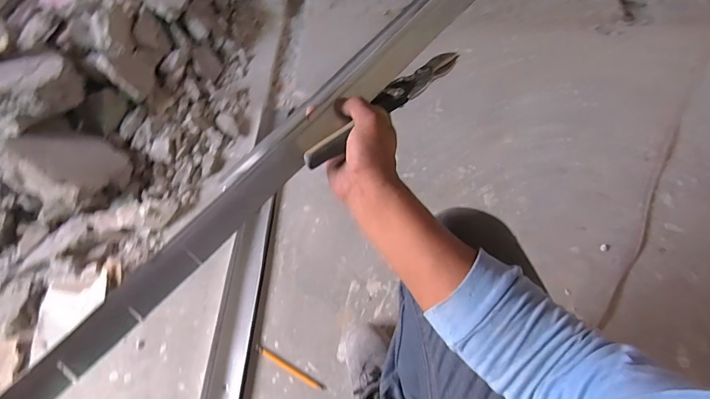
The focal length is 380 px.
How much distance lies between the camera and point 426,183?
0.957 metres

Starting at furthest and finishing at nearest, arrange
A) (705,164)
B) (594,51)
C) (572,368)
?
(594,51)
(705,164)
(572,368)

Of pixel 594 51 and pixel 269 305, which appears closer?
pixel 269 305

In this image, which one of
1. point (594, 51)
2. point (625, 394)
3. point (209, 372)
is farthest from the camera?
point (594, 51)

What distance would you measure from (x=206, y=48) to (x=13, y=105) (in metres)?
0.477

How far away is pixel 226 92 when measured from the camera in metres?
1.073

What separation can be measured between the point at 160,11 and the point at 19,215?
0.620 m

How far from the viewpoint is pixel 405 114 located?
3.257 feet

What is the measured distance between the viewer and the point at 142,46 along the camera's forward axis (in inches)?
40.43

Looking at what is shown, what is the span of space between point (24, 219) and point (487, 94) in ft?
3.958

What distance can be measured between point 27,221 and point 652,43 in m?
1.660

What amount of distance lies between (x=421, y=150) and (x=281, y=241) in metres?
0.424

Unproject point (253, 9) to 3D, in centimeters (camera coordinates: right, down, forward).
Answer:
(-32.9, -61.6, 122.0)

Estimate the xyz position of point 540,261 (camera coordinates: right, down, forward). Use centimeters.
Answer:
(41.7, 14.0, 85.8)

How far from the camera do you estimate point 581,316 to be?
0.799 metres

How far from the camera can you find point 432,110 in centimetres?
106.8

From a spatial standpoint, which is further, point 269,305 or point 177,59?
point 177,59

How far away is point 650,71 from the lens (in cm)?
98.8

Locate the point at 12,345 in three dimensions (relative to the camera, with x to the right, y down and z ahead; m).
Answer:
(-0.702, 0.298, 0.772)

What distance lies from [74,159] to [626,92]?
1.362 metres

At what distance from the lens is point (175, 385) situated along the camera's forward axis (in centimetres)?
75.4

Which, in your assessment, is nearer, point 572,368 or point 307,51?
point 572,368

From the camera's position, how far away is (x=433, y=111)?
106.7 cm
